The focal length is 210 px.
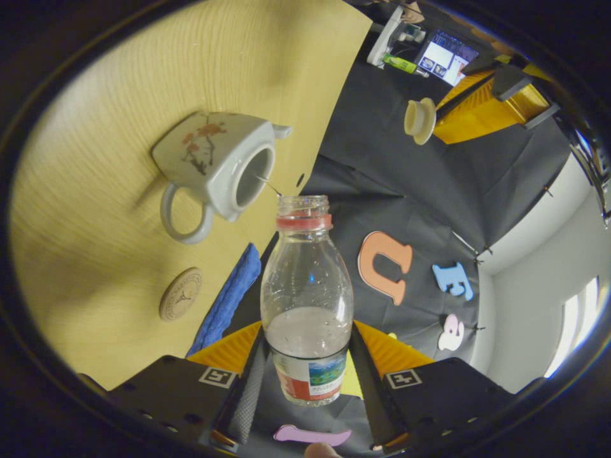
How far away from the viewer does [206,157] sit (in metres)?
0.11

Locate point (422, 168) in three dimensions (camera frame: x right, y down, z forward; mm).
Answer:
(701, -418, 1044)

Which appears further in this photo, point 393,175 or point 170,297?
point 393,175

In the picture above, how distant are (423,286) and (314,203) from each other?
40.67 inches

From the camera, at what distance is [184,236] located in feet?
0.40

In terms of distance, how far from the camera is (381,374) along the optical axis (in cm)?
6.7

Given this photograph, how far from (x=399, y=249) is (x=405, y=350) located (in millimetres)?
949

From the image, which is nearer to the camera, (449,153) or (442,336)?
(442,336)

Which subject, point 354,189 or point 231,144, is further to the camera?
point 354,189

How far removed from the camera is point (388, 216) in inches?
40.28

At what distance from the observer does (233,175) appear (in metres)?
0.12

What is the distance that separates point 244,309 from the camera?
1.956 feet

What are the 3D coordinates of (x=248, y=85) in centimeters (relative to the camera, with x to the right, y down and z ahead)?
(-6.5, -18.3, 16.9)

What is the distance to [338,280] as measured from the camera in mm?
110

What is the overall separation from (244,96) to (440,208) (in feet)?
4.47

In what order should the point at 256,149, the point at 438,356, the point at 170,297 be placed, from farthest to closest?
the point at 438,356 → the point at 170,297 → the point at 256,149

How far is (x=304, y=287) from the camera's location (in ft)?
0.34

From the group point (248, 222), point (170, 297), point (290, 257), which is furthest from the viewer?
point (248, 222)

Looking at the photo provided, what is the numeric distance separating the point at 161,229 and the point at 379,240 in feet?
2.92

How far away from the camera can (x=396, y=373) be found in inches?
2.42

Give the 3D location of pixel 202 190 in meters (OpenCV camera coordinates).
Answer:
(-0.064, -0.027, 0.114)

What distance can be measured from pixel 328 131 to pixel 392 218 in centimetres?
63.0

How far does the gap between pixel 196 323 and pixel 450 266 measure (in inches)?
53.50
